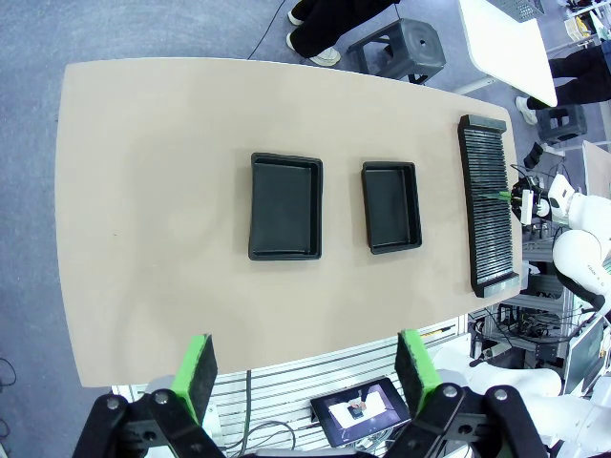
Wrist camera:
Query: Please identify which of the spot at <112, 251> and the spot at <239, 337> is nearest the camera.
Result: The spot at <112, 251> is the nearer one.
Query: Looking at this photo, is the spot at <435, 22> or the table @ <144, 239> farther from where the picture was taken?
Result: The farther one is the spot at <435, 22>.
Query: In terms of distance to the camera, which is greater: the spot at <397, 241> or the spot at <184, 303>?
Result: It would be the spot at <397, 241>.
Query: Let me know the depth of the spot at <310, 189>. (in cm) A rough figure will do.
Result: It's 66 cm away.
Query: Report the depth value at the spot at <135, 166>. (in cm) A rough figure will do.
Result: 54 cm or so.
Query: I need the actual distance from the spot at <435, 22> to the table @ <144, 239>, not the on-screen one. (in cm) A rough figure will do.
Result: Roughly 236 cm.
Query: Please give distance of the spot at <397, 241> from the spot at <310, 189>. (in cm) A rough figure will do.
Result: Around 24 cm, point to point.
